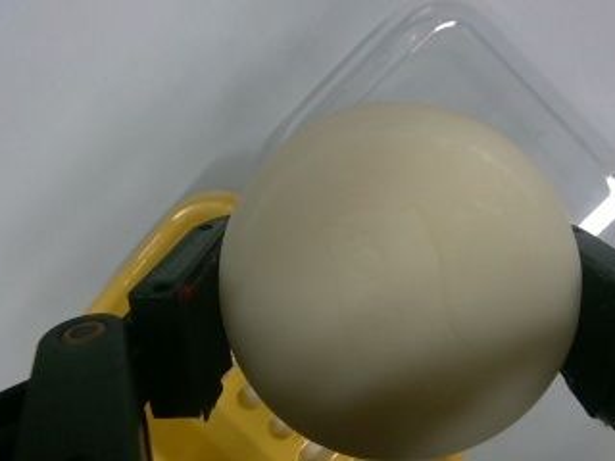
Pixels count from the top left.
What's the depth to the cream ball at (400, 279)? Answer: Around 2.7 in
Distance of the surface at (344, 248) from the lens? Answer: Around 2.7 in
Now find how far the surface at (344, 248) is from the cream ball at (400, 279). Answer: Around 0.4 in
